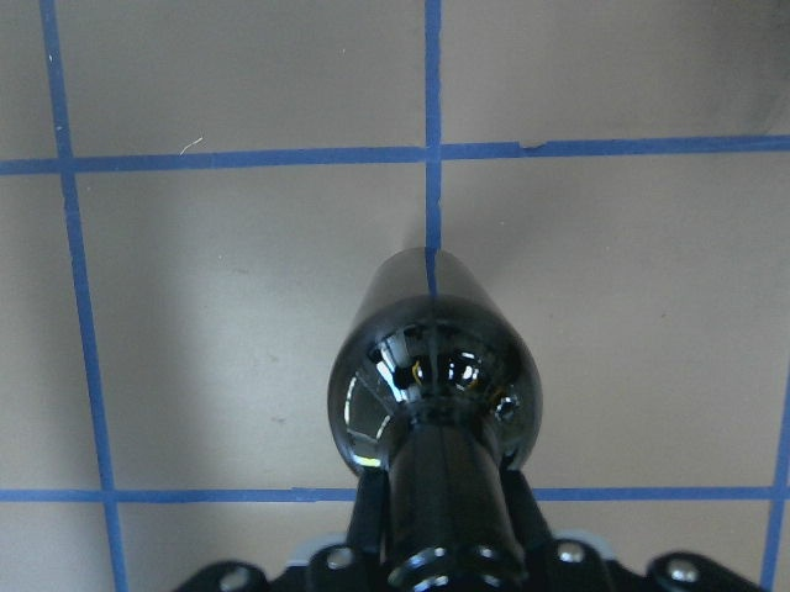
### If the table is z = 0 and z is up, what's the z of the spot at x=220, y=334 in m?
0.000 m

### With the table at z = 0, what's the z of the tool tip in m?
0.231 m

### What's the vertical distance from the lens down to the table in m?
0.376 m

